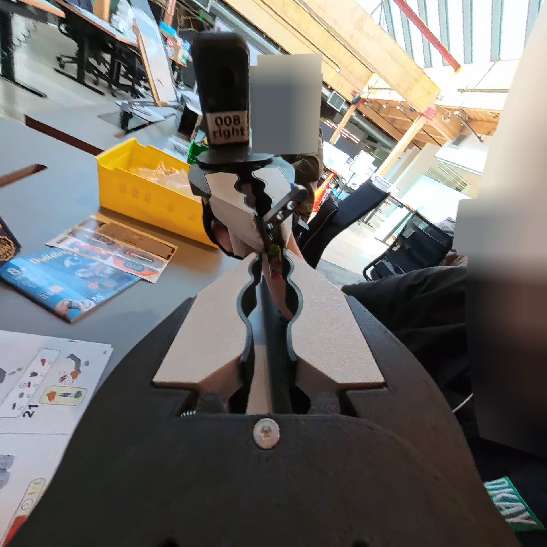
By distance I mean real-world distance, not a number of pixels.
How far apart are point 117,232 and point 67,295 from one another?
18.0cm

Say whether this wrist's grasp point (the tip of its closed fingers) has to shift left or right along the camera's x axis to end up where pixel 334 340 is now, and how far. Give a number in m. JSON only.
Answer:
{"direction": "right", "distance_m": 0.021}

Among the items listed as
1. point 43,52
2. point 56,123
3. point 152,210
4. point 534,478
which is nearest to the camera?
point 534,478

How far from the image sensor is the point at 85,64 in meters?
3.110

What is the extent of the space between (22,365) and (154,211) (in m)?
0.347

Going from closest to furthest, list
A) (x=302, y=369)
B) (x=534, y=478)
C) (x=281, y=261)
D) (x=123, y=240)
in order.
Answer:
(x=302, y=369) → (x=281, y=261) → (x=534, y=478) → (x=123, y=240)

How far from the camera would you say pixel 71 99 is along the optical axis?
2577mm

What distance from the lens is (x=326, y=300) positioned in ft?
0.304

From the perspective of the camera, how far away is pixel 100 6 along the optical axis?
164.52 inches

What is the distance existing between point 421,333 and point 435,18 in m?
7.578

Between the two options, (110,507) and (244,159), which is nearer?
(110,507)

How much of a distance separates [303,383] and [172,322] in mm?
50

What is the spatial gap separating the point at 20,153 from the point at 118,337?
500mm

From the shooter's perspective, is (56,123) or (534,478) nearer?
(534,478)

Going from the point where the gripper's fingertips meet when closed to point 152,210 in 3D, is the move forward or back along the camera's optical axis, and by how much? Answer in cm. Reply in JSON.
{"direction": "forward", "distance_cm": 34.5}

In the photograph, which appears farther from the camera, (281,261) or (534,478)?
(534,478)

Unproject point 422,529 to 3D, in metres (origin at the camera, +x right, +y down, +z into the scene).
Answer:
(0.025, 0.042, 0.038)

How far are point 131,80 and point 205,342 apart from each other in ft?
18.591

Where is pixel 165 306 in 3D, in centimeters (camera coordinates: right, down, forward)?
(-18.0, 5.6, 38.2)

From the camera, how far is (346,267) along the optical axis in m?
2.992

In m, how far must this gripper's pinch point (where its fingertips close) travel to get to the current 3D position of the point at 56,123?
0.902

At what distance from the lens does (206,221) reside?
0.664ft

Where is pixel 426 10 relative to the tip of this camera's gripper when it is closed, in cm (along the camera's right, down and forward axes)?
(310.6, -534.2, 451.9)

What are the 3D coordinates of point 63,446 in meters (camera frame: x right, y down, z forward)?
(-0.193, 0.159, 0.211)

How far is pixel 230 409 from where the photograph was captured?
0.315 m

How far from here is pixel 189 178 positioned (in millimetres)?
189

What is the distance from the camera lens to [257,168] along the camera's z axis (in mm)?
208
